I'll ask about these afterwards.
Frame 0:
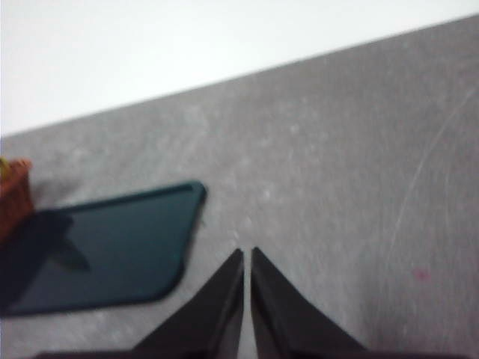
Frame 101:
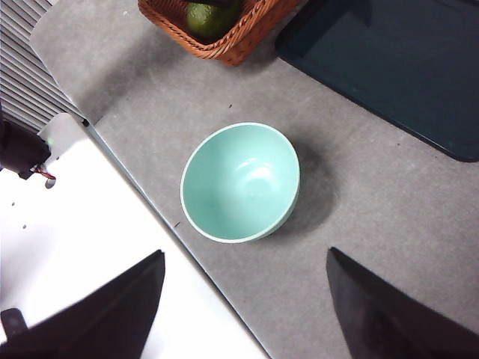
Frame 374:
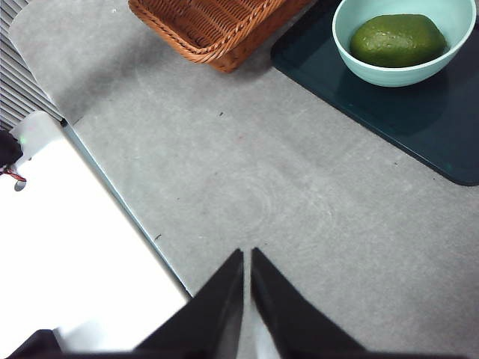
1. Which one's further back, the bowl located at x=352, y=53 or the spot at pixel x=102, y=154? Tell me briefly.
The spot at pixel x=102, y=154.
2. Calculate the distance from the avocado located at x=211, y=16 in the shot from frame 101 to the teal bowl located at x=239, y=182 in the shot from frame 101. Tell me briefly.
8.4 inches or so.
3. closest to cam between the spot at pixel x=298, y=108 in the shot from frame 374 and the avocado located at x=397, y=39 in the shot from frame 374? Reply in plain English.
Going with the avocado located at x=397, y=39 in the shot from frame 374.
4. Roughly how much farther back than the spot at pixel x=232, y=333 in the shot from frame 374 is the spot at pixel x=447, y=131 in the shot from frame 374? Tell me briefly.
Approximately 8.5 inches.
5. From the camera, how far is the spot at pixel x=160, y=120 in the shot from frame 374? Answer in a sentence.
Its depth is about 16.5 inches.
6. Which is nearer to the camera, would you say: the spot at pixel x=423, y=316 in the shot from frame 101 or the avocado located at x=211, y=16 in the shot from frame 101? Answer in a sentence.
The spot at pixel x=423, y=316 in the shot from frame 101 is closer.
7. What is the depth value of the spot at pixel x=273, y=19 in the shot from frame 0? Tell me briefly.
Estimated at 24.5 inches.
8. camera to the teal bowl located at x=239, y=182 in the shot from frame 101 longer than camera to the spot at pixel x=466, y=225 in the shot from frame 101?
Yes.
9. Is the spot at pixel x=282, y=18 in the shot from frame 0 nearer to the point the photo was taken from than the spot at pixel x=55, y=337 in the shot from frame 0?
No.
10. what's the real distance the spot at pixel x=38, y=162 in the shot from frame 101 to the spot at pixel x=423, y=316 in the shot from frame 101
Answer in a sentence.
The distance is about 21.1 inches.
